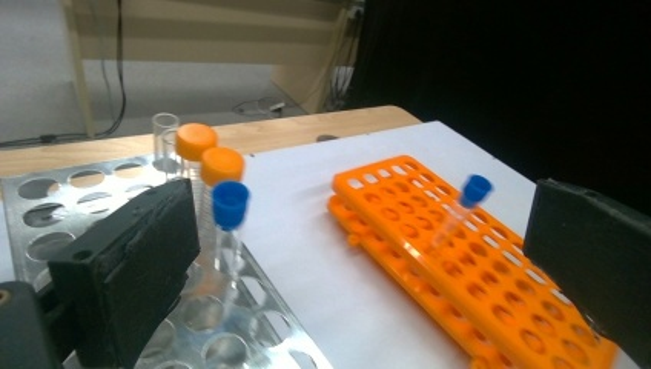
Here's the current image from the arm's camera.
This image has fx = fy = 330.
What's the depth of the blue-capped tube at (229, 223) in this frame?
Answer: 0.15 meters, roughly.
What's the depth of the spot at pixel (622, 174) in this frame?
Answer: 0.89 meters, roughly.
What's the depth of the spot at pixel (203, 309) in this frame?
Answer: 0.16 meters, roughly.
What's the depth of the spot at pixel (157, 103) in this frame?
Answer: 1.74 meters, roughly.
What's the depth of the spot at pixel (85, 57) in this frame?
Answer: 1.23 meters, roughly.
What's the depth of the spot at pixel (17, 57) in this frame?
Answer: 1.76 meters, roughly.
